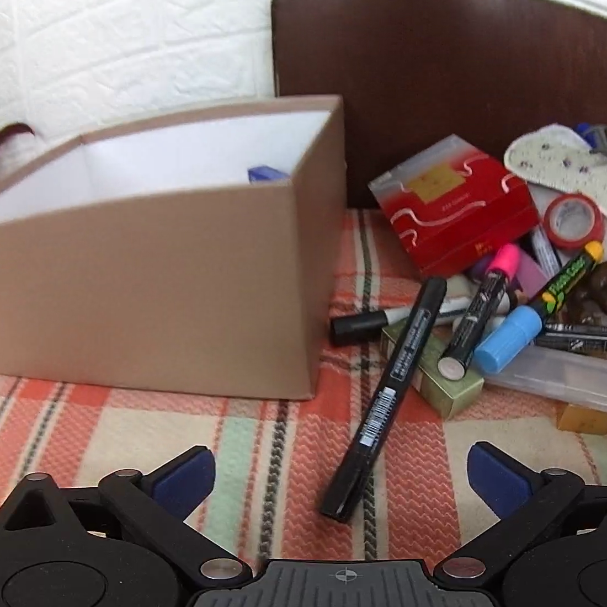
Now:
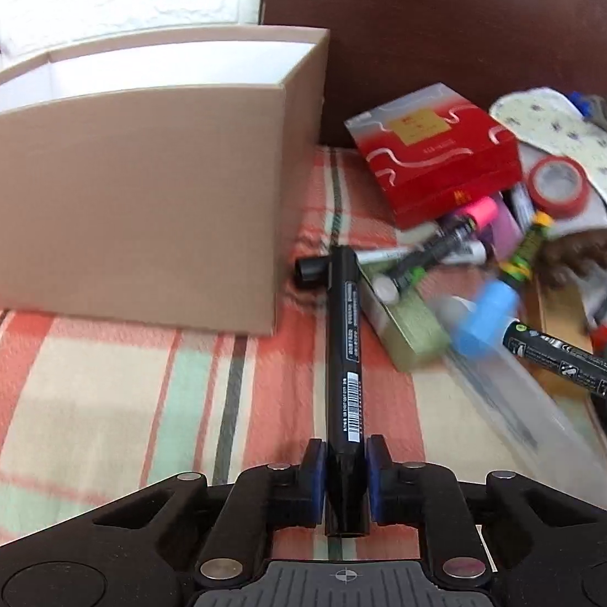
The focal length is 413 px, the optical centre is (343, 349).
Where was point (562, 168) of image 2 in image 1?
[576, 205]
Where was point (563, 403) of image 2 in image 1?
[590, 437]
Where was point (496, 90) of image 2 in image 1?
[508, 134]
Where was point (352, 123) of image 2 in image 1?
[375, 185]
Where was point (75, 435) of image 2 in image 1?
hidden
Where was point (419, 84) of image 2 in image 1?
[435, 137]
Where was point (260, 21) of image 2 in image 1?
[276, 92]
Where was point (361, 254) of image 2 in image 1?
[390, 313]
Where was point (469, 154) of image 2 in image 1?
[484, 205]
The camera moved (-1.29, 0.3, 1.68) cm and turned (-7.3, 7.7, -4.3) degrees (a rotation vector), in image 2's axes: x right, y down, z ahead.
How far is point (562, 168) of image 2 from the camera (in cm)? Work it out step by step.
Same point in image 1: (576, 205)
Lens distortion: too large to triangulate
Estimated depth ≈ 24.8 cm
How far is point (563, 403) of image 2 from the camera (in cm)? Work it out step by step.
Same point in image 1: (590, 437)
Lens distortion: too large to triangulate
Estimated depth ≈ 20.1 cm
